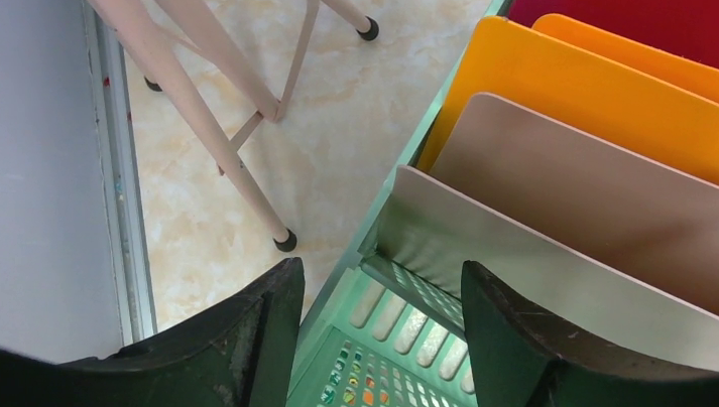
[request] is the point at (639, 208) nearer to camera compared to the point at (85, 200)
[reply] yep
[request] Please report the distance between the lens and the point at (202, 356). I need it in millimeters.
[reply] 71 millimetres
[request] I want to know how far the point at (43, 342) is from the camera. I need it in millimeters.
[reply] 365 millimetres
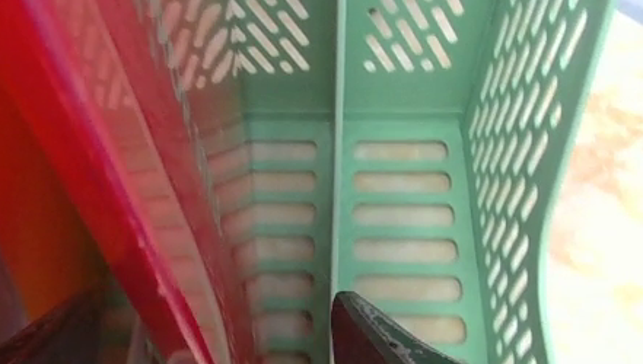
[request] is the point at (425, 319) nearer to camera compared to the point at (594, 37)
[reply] nope
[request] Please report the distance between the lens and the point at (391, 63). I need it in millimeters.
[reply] 377 millimetres
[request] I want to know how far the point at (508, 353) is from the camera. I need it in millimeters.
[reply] 291 millimetres
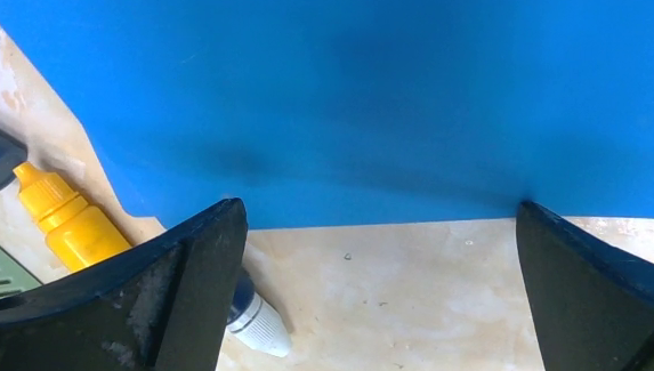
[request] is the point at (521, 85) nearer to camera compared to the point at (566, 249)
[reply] nope
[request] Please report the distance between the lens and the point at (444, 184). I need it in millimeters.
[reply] 150 millimetres
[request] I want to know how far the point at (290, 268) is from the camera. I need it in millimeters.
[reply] 186 millimetres
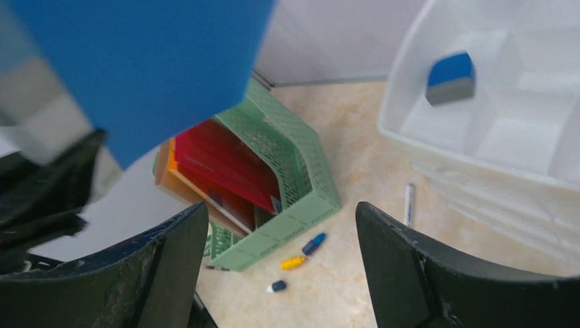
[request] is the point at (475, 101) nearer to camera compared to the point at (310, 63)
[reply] yep
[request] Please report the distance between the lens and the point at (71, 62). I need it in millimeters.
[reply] 207 millimetres
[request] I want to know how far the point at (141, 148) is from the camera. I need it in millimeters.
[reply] 343 millimetres
